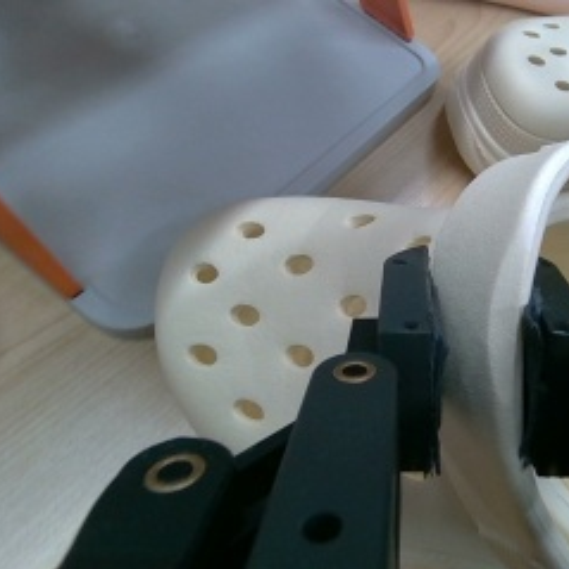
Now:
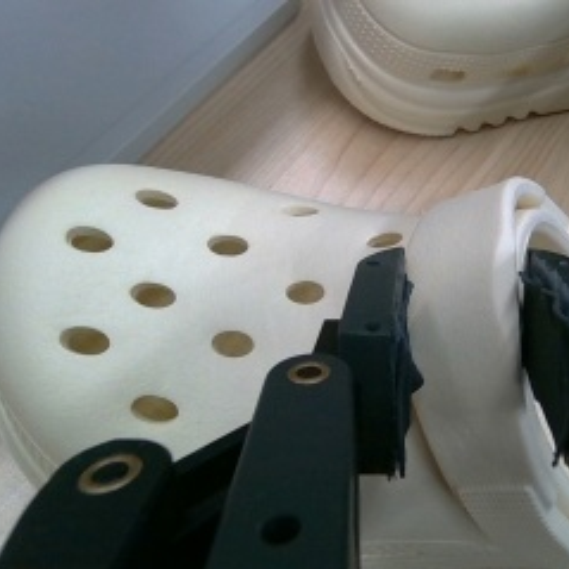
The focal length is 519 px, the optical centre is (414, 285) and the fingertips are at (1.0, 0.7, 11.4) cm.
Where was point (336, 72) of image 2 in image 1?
[465, 148]
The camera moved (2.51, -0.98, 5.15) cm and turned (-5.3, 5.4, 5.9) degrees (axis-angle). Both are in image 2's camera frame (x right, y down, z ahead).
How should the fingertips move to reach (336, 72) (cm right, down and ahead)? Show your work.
Same point in image 1: (465, 148)
Lens distortion: small
Without the rotation = (465, 148) rotated by (5.3, -5.4, -5.9) degrees = (400, 94)
Shift in x = 400 - 336 = 64 px
Pixels from centre = 400 - 414 = -14 px
Depth = (focal length * move right - pixels from centre * move ahead) / shift = (519 * 2.51 - (-14) * 5.15) / 64 = (1302.69 - (-72.1)) / 64 = 1374.79 / 64 = 21.5 cm
Right of the camera = (x - centre x) * depth / focal length = (336 - 414) * 21.5 / 519 = -3.2 cm
Down from the camera = (y - centre y) * depth / focal length = (72 - 285) * 21.5 / 519 = -8.8 cm
From the fingertips = (right, down, depth) - fingertips = (-3.2, -8.8, 21.5) - (1.0, 0.7, 11.4) = (-4.2, -9.5, 10.1) cm
Between the fingers? no
